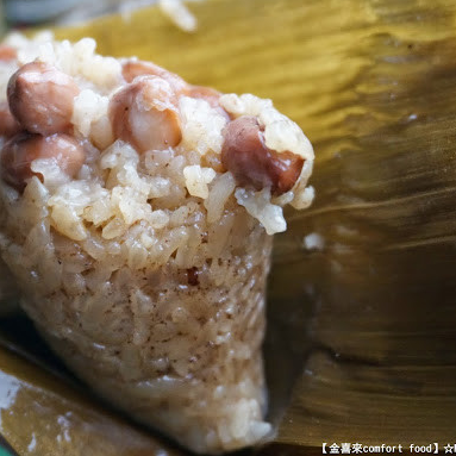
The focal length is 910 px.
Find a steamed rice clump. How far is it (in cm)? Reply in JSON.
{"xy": [154, 260], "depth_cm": 14.5}
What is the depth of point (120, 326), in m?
0.153
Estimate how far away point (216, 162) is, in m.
0.145
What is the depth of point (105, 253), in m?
0.145
